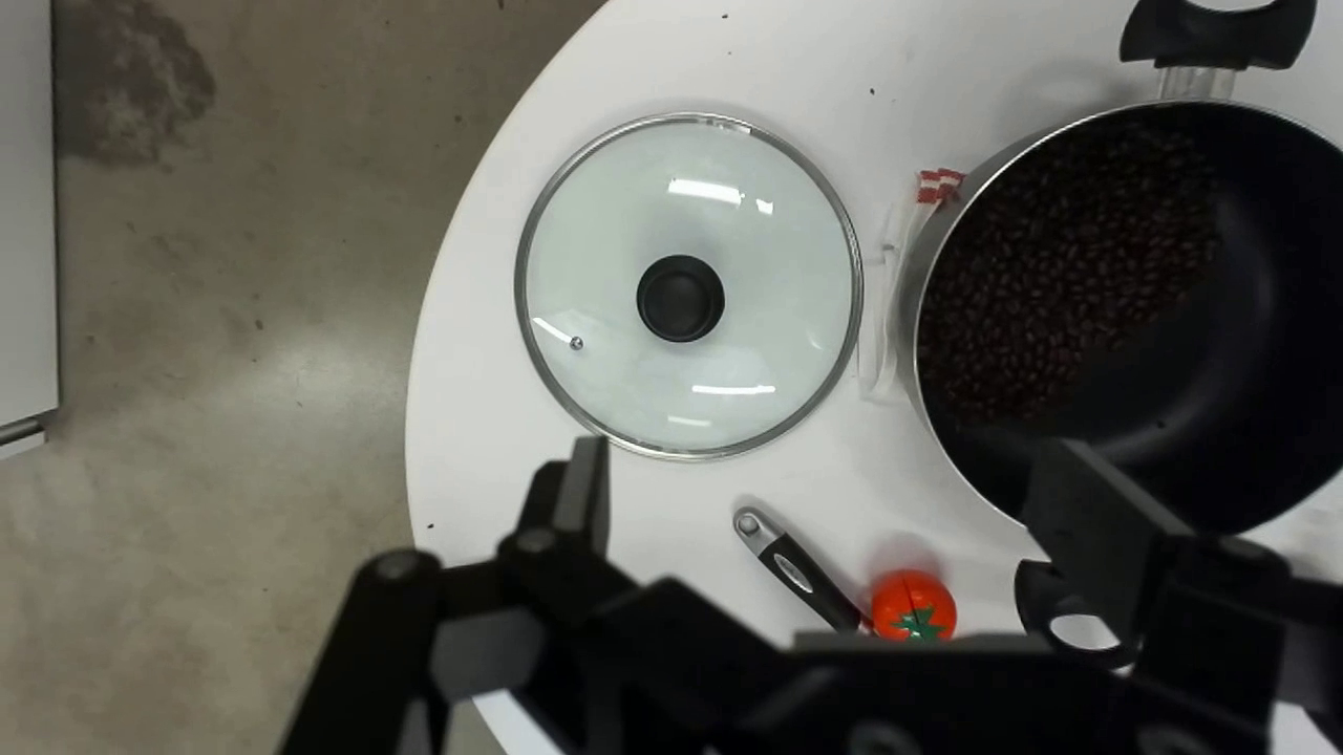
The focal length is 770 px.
Question: In this image, is the whole lid at 755,325 narrower than 100 mm? Yes or no?
Answer: no

Question: How far off is the whole lid at 755,325 from whoever took this picture? Measure in millimeters.
Answer: Approximately 552 mm.

Question: what depth is the pot at 1196,409 at
Measure in millimeters.
Answer: Maybe 489 mm.

